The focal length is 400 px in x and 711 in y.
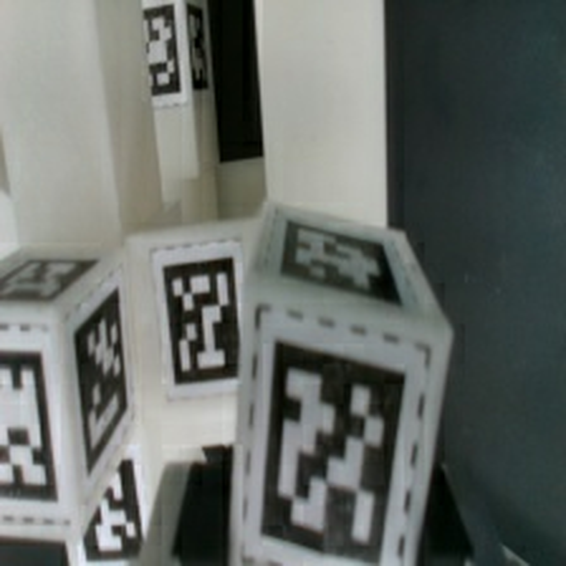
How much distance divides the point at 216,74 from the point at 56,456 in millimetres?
138

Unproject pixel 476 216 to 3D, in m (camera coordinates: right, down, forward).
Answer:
(0.093, -0.017, 0.198)

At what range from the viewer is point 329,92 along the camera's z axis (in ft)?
0.33

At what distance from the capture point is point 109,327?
10.2 centimetres

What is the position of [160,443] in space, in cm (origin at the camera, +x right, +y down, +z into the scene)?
(-3.8, 2.8, 12.0)

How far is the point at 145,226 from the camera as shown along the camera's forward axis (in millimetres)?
122

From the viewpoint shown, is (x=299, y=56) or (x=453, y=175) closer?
(x=299, y=56)

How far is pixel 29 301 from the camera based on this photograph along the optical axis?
85mm

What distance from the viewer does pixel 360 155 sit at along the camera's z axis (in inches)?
4.02

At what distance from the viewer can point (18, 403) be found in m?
0.09

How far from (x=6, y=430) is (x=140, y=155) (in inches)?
2.17

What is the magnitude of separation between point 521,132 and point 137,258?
17.6cm

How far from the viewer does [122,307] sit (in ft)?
0.35

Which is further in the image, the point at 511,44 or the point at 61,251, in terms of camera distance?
the point at 511,44

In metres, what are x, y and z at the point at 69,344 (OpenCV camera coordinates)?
(-0.047, 0.008, 0.086)

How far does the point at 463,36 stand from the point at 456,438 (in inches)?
4.56

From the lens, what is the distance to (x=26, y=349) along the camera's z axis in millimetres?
83

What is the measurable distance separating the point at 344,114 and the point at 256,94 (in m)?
0.11

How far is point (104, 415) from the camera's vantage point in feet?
0.33

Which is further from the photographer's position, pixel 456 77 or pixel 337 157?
pixel 456 77
